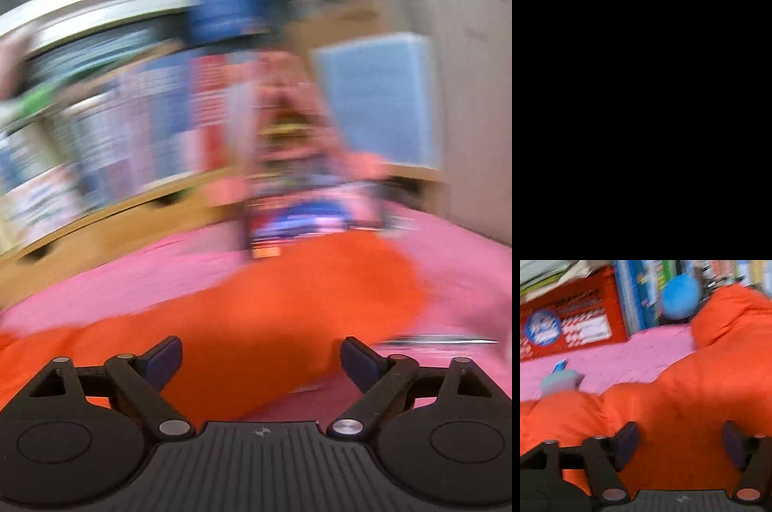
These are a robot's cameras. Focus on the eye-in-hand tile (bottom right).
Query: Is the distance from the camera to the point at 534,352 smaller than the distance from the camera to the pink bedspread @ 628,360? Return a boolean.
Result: False
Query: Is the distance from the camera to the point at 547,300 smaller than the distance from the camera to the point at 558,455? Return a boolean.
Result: False
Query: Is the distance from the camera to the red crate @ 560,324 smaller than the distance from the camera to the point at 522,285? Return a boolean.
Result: False
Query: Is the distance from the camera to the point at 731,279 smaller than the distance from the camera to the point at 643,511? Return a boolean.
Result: False
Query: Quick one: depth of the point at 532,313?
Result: 414 mm
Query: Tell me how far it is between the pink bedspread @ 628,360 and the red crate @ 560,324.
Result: 183 mm
